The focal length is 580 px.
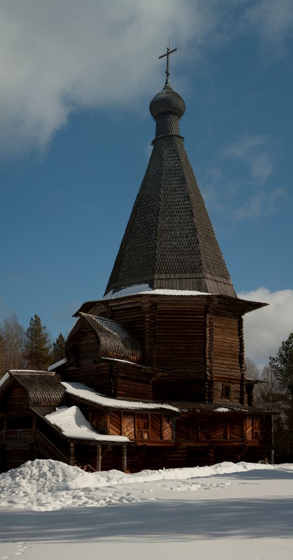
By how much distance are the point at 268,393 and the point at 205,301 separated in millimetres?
20501

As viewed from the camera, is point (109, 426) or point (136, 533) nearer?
point (136, 533)

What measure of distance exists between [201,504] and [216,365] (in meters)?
14.4

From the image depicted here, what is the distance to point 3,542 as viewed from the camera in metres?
7.21

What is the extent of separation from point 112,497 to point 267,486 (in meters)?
4.25

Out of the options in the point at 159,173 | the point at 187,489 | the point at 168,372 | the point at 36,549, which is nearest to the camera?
the point at 36,549

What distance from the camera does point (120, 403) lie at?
66.3 ft

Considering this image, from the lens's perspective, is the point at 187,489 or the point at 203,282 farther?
the point at 203,282

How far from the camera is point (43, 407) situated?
19.8 meters

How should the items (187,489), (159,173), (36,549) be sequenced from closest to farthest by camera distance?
(36,549), (187,489), (159,173)

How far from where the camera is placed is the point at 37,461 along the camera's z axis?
15.7 m

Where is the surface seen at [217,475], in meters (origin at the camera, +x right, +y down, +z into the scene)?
(2.03, 5.57, 16.38)

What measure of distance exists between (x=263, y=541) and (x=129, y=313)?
1838 centimetres

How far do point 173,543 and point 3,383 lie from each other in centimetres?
1450

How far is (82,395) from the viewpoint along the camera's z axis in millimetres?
20141

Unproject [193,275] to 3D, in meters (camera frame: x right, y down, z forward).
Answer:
(2.05, -0.18, 25.17)

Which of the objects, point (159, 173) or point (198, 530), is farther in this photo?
point (159, 173)

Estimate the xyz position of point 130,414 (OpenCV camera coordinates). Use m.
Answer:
(-0.57, 4.80, 20.56)

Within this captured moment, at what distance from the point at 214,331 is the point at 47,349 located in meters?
28.1

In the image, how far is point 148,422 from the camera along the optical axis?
21.1m

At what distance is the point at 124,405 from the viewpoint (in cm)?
1984

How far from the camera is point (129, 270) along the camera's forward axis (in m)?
26.6

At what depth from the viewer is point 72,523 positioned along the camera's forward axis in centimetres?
828
